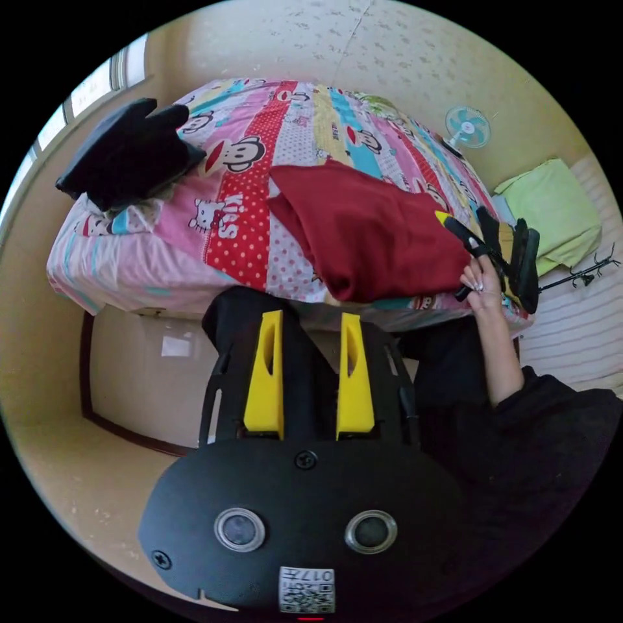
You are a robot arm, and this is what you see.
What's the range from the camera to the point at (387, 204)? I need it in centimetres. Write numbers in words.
Thirty-five centimetres
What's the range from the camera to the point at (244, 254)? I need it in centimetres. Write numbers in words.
Twenty-six centimetres
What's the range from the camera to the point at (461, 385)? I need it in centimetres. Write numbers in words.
Thirty-three centimetres
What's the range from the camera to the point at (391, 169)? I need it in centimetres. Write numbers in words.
Forty-three centimetres
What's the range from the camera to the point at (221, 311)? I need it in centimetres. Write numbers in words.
Twenty-six centimetres
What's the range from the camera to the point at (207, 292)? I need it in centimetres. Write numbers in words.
Twenty-nine centimetres
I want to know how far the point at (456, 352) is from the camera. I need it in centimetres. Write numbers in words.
Thirty-nine centimetres
